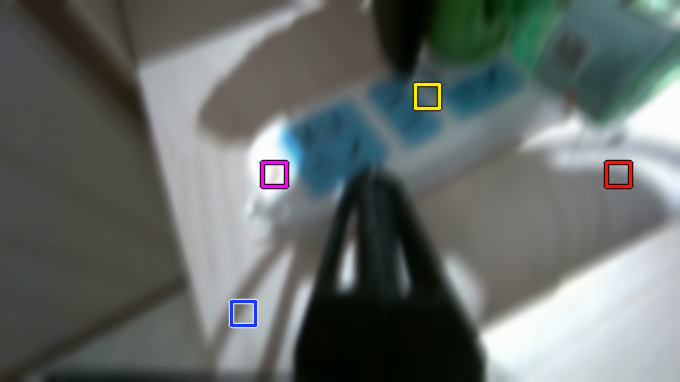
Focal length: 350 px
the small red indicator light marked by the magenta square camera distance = 5.6 inches
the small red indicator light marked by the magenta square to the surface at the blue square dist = 2.2 inches
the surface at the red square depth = 6.0 inches
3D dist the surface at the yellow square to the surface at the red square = 3.6 inches
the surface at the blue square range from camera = 5.4 inches
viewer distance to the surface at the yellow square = 6.1 inches
